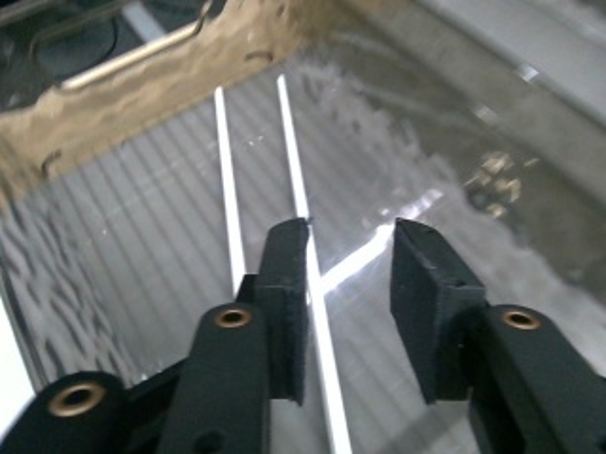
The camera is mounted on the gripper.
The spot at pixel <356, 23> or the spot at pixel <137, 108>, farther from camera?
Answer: The spot at pixel <137, 108>.
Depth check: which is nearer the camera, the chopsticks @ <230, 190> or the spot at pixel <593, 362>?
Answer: The spot at pixel <593, 362>.
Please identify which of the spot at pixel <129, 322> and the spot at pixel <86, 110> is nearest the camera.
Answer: The spot at pixel <129, 322>.
